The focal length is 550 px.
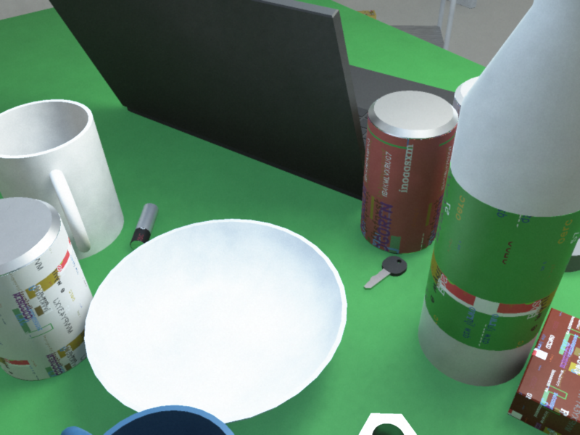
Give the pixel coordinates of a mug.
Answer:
(60, 168)

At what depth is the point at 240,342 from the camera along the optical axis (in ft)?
1.296

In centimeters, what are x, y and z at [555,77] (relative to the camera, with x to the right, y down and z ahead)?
(11.5, -6.0, 23.6)

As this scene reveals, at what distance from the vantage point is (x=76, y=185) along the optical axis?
431 millimetres

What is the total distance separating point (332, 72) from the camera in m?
0.382

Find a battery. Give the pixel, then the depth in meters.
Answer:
[144,225], 0.481 meters

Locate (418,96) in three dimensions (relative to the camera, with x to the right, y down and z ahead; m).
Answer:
(0.099, -0.093, 0.419)

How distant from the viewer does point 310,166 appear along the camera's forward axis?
0.518 m

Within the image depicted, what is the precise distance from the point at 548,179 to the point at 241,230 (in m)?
0.245

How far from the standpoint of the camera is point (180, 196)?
0.533m

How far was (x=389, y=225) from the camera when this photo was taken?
0.440 meters

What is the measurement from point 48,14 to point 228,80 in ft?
2.016

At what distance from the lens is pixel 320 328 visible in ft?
1.251

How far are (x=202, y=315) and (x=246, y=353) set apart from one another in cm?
5.0

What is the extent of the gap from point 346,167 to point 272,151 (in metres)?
0.089

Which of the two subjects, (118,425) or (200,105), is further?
(200,105)

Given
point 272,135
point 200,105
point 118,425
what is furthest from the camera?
point 200,105

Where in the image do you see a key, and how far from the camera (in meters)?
(388, 270), 0.444 meters

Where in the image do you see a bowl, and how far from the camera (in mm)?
(216,320), 411 mm

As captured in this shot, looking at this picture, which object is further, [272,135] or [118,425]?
[272,135]

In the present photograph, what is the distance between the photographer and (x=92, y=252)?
473 millimetres
